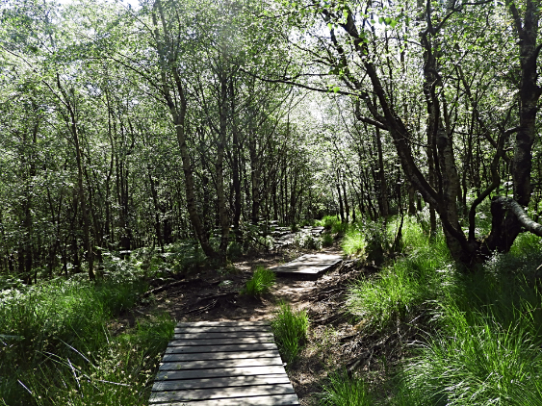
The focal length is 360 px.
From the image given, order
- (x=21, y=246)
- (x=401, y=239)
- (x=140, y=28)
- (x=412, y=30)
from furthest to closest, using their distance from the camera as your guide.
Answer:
(x=21, y=246) > (x=140, y=28) > (x=401, y=239) > (x=412, y=30)

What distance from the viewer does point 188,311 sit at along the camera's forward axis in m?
7.40

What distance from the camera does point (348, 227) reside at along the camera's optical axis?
18.9m

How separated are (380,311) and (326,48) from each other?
16.0 ft

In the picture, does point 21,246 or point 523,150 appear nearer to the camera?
point 523,150

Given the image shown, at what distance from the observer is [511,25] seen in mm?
6219

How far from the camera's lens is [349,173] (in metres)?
22.9

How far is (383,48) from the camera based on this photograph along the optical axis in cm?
699

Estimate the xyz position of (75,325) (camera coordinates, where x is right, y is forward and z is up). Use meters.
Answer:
(-2.82, 5.40, -1.78)

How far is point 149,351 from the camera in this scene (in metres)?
5.15

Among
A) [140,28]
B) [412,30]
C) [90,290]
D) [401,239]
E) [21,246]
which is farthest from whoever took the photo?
[21,246]

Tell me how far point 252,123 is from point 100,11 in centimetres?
669

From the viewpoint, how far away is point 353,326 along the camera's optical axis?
559 centimetres

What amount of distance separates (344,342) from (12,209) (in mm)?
17024

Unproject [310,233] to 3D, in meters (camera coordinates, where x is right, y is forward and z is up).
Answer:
(1.93, 17.26, -1.46)

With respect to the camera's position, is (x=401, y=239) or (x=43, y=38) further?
(x=43, y=38)

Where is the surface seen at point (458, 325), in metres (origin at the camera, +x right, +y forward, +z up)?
(2.00, 3.73, -1.31)

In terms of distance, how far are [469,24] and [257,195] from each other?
1382 cm

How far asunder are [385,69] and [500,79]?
4453 millimetres

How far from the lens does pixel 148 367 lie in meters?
4.77

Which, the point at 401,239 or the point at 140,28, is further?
the point at 140,28

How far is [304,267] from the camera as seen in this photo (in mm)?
10483

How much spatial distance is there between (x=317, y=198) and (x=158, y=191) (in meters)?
25.1
